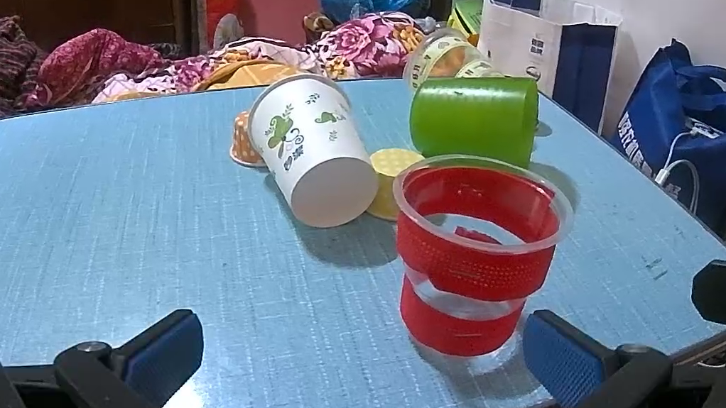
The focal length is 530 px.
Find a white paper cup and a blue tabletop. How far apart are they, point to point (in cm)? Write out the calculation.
White paper cup: pixel (312, 157), depth ≈ 28.3 cm
Blue tabletop: pixel (92, 217), depth ≈ 30.9 cm
Difference across the image ≈ 15.0 cm
Depth difference = 30.9 - 28.3 = 2.6 cm
Distance = √(difference across the image² + depth difference²) = √(15.0² + 2.6²) = 15.2 cm
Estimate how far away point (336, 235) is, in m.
0.307
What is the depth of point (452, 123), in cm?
35.4
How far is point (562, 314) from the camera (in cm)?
25.8
